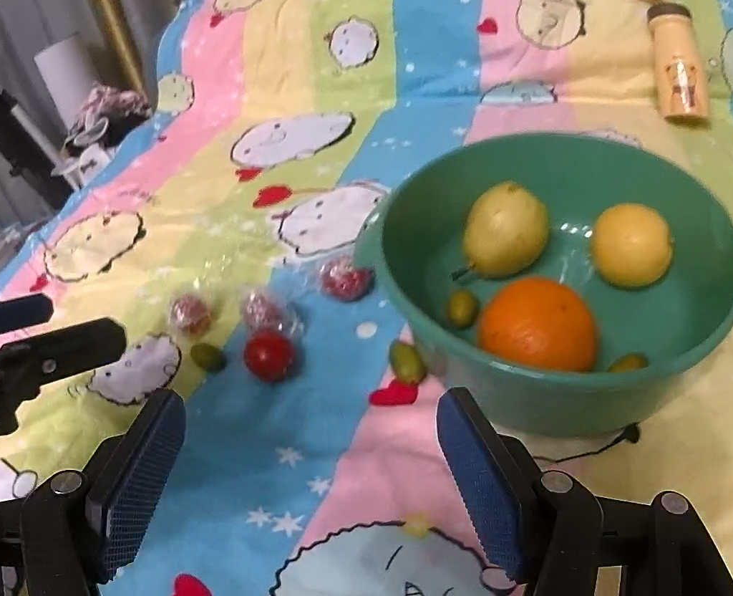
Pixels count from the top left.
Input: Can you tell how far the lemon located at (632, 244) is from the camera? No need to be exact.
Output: Approximately 0.24 meters.
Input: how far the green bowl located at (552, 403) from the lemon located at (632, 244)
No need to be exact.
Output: Approximately 0.14 meters.
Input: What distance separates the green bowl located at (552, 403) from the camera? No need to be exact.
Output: Approximately 0.16 meters.
